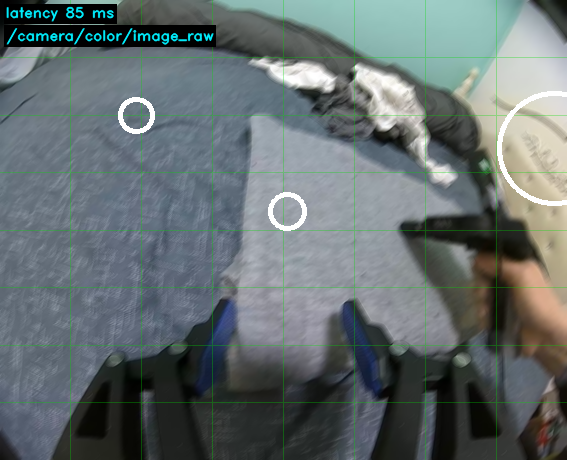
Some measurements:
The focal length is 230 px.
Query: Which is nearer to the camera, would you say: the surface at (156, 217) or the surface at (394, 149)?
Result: The surface at (156, 217)
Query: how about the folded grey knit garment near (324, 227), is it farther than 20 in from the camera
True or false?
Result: False
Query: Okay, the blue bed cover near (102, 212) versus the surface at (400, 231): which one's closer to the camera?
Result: The blue bed cover near (102, 212)
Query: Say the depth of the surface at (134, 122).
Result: 8.8 in
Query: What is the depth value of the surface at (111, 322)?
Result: 4.2 in
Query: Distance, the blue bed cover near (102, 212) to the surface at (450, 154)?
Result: 47.7 in
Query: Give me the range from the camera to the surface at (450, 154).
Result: 32.6 in
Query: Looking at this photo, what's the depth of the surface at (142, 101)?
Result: 10.3 in
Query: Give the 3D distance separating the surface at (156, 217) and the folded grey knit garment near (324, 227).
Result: 5.5 in
